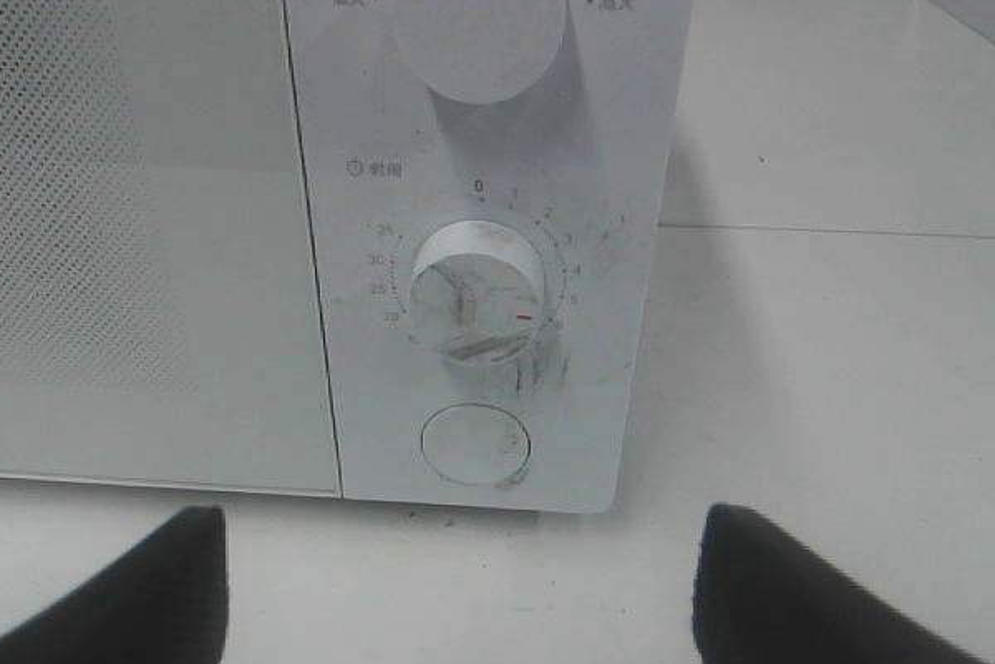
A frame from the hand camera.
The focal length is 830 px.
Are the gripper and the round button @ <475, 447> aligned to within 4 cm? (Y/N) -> N.
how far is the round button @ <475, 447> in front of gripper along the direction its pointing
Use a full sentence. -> The remaining forward travel before the fingers are even with the round button @ <475, 447> is 13.9 cm.
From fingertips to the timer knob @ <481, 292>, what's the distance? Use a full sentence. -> The straight-line distance between the gripper tips and the timer knob @ <481, 292> is 10.5 cm.
